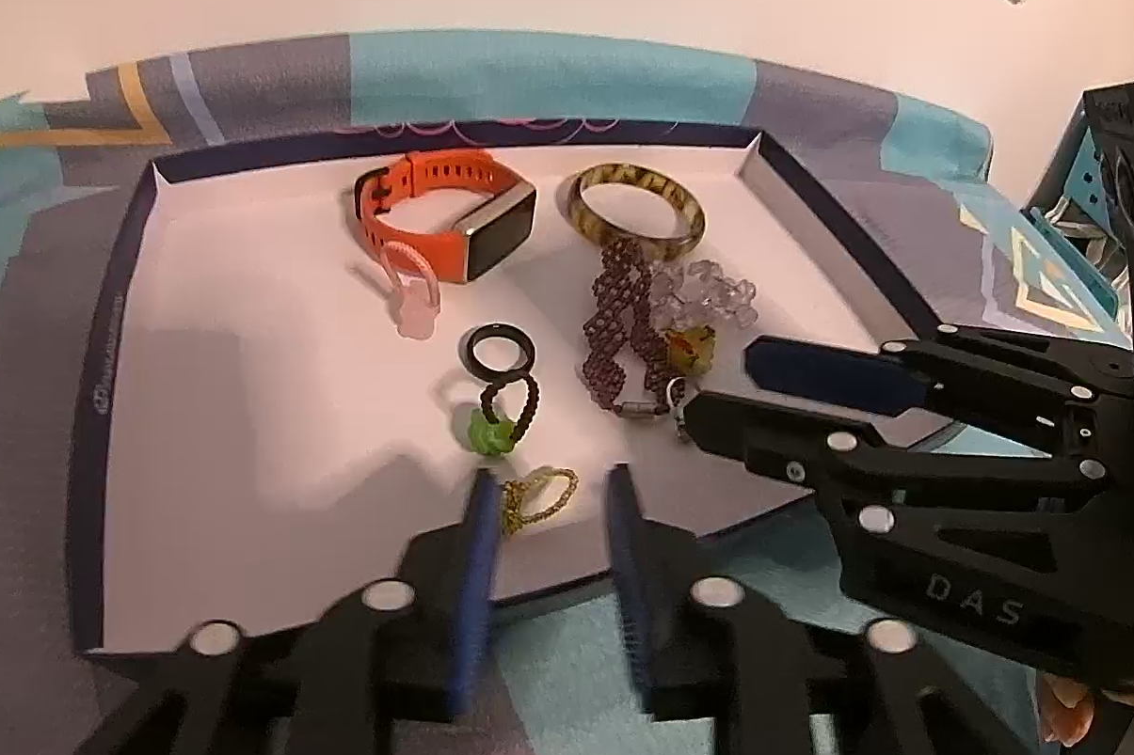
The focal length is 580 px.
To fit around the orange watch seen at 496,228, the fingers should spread 6.5cm.
